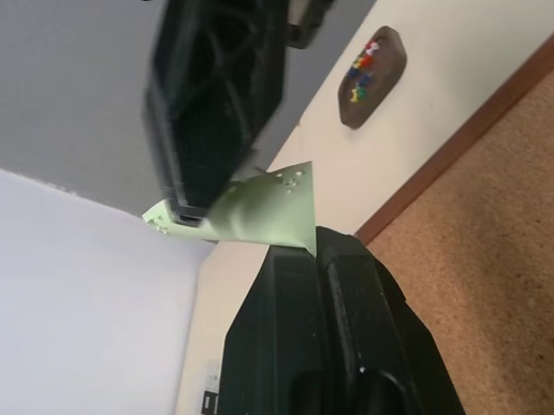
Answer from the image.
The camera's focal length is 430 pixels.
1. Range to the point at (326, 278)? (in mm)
72 millimeters.
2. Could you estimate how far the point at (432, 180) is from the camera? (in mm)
265 millimeters.
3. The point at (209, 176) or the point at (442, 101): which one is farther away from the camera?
The point at (442, 101).
